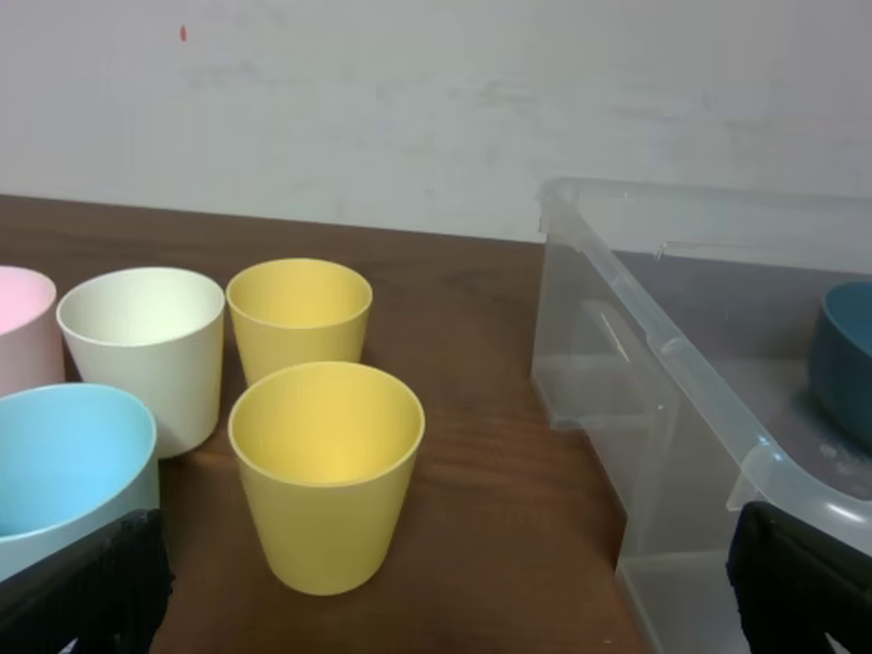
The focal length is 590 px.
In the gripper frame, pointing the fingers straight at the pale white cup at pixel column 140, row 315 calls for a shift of 164 millimetres left and 64 millimetres down.
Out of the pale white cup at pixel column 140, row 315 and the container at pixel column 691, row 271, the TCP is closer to the pale white cup.
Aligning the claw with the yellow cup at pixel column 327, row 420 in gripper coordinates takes 51 millimetres left and 86 millimetres down.
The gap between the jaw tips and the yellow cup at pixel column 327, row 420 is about 185 millimetres.
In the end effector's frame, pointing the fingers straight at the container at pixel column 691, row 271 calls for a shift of 175 millimetres right and 72 millimetres down.
